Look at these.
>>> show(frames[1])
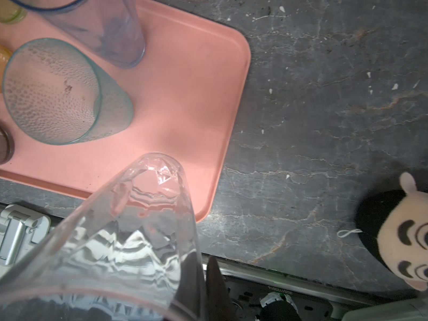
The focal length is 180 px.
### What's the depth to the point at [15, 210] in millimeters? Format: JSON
{"estimate_mm": 240}

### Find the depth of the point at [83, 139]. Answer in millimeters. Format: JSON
{"estimate_mm": 150}

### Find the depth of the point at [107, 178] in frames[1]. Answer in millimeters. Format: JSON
{"estimate_mm": 261}

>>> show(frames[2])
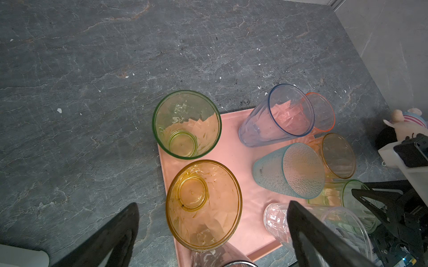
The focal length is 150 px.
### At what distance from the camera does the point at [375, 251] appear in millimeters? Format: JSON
{"estimate_mm": 345}

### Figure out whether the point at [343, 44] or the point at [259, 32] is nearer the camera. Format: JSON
{"estimate": "point at [259, 32]"}

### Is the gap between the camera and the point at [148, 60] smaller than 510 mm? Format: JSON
{"estimate": true}

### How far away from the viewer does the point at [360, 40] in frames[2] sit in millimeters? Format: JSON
{"estimate_mm": 628}

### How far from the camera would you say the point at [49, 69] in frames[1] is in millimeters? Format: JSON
{"estimate_mm": 135}

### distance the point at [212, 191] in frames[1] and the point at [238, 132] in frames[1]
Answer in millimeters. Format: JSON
{"estimate_mm": 94}

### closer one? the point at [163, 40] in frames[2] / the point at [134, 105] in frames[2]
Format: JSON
{"estimate": "point at [134, 105] in frames[2]"}

